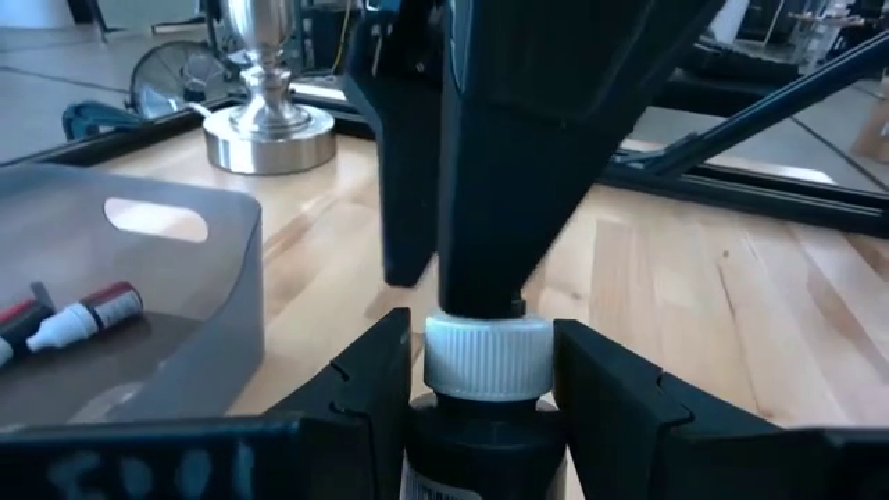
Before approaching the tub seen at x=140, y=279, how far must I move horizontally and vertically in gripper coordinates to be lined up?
Left by 181 mm / down by 42 mm
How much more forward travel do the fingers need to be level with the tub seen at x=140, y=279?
131 mm
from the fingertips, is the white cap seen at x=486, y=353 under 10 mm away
No
